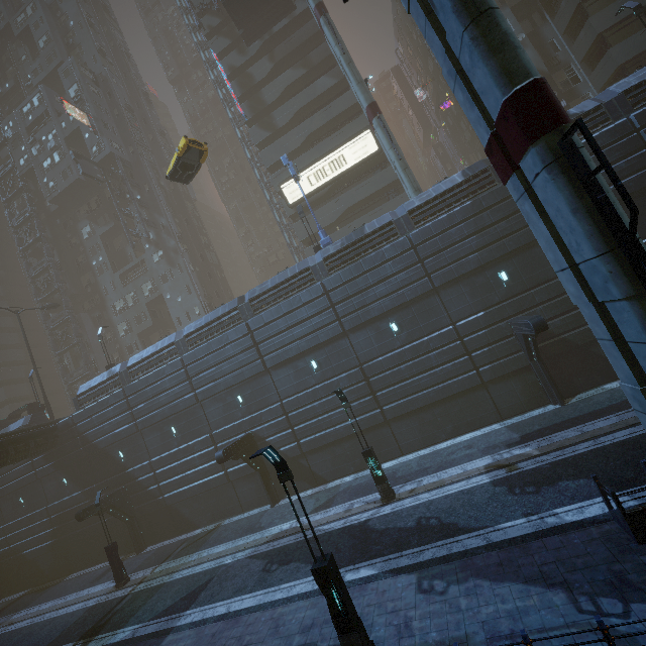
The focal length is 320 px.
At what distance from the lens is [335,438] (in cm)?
2053

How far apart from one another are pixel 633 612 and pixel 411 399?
13.0m

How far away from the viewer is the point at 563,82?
2809 cm

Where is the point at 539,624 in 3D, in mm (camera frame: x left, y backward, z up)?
(-4624, -6898, -6435)

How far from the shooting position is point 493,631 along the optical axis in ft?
23.6

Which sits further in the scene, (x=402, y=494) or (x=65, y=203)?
(x=65, y=203)

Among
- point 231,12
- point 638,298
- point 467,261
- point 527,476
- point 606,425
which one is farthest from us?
point 231,12

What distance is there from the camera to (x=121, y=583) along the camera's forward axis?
1917 cm

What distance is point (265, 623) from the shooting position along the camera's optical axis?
1070 cm

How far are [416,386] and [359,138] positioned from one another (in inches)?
970

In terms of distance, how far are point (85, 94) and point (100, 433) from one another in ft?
142

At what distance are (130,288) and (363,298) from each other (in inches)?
1438

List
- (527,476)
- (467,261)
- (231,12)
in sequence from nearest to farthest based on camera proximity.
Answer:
(527,476)
(467,261)
(231,12)

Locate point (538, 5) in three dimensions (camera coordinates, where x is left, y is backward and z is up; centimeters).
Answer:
(-1904, -2853, 2804)

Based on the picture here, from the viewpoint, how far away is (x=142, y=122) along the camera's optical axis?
50094 millimetres

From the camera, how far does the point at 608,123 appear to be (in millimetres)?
16984

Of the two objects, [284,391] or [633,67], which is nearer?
[284,391]

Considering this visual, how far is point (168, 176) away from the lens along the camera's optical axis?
889 inches

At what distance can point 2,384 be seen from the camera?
5106cm

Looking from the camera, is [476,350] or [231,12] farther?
[231,12]

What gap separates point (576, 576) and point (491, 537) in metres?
2.61

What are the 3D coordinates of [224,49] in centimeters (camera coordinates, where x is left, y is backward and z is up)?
(1109, -3641, 3077)

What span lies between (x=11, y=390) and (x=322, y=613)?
63.5 metres
